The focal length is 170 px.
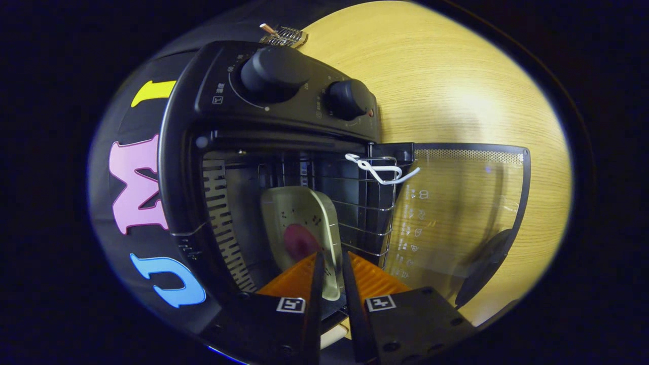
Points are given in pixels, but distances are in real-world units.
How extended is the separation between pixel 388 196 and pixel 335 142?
75 mm

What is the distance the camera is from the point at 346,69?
19.2 cm

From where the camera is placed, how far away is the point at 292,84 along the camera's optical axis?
2.42 inches

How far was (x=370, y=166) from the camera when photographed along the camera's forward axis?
130mm

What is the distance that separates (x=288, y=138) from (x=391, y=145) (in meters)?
0.097

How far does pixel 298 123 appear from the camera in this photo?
8.4 cm

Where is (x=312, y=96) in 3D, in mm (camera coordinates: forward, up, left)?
(87, 66, 10)

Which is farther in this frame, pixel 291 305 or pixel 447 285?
pixel 447 285

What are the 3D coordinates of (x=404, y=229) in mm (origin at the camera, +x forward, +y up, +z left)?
(184, -57, -93)

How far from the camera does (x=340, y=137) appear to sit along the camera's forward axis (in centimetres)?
11.8

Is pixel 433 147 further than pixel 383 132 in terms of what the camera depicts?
No

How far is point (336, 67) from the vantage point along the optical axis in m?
0.201

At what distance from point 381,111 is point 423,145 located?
7.3cm

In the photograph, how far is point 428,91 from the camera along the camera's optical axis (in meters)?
0.135

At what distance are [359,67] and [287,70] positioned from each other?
7.80 inches

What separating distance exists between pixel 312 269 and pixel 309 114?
0.402ft

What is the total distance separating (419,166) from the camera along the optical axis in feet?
0.541

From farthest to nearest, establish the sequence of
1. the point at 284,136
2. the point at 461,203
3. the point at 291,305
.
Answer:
the point at 461,203, the point at 284,136, the point at 291,305

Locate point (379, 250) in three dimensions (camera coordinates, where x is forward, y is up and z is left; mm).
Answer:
(164, -77, -54)

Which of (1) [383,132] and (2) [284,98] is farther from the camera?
(1) [383,132]

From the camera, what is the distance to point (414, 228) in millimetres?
176

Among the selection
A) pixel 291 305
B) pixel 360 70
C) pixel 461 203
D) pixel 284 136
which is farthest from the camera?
pixel 360 70

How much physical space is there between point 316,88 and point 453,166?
0.512 feet
